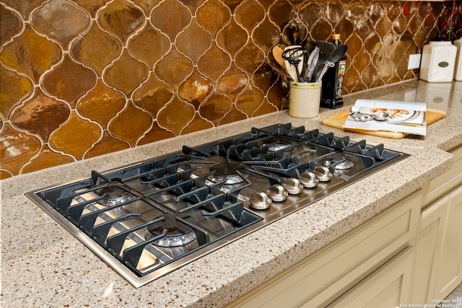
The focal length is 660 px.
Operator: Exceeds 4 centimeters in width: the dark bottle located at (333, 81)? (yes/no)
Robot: yes
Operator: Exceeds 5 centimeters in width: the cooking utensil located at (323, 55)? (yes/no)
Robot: yes
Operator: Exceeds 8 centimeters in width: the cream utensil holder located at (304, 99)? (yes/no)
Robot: yes
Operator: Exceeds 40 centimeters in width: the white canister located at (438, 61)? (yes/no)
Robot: no
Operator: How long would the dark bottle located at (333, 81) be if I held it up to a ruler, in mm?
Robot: 317 millimeters, roughly.
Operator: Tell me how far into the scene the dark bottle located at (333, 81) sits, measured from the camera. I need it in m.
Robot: Estimated at 2.813 meters.
